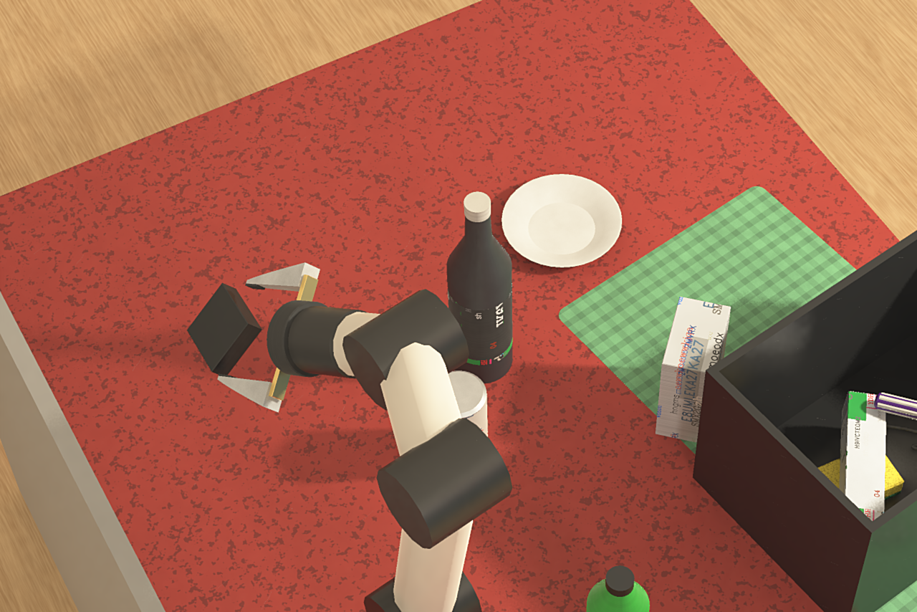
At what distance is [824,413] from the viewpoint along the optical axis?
8.073ft

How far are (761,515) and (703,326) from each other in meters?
0.23

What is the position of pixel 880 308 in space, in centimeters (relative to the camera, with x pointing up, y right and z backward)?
(-0.3, 49.5, -240.7)

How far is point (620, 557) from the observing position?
2353 millimetres

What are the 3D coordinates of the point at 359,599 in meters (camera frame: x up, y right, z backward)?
(-0.333, -0.112, -2.330)

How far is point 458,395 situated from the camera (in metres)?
2.35

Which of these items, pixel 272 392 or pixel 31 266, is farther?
pixel 31 266

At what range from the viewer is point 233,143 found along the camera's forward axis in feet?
9.02

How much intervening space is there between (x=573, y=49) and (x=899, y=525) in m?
0.95

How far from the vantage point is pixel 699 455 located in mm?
2367

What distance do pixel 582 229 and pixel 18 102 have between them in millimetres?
1456

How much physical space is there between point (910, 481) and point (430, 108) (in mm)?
829

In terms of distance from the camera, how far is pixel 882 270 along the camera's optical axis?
2339 millimetres

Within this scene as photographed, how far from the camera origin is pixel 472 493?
5.949 ft

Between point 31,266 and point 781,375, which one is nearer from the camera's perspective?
point 781,375

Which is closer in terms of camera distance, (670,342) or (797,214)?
(670,342)

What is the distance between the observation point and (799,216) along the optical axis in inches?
104.28

